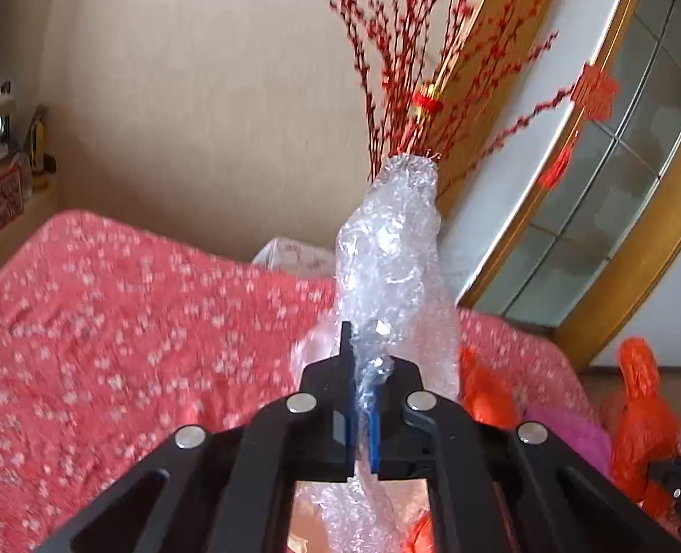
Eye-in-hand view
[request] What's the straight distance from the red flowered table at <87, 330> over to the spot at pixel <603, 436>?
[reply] Roughly 507 mm in a straight line.
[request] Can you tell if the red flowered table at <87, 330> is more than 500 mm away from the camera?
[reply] no
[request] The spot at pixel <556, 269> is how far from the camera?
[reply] The spot at pixel <556, 269> sits about 1481 mm away.
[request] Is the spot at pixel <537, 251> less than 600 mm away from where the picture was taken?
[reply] no
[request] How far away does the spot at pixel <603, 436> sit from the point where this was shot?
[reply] It's 284 mm away.
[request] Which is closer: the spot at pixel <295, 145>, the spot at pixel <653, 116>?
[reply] It's the spot at pixel <295, 145>.
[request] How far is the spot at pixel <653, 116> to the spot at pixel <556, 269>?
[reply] Roughly 886 mm.
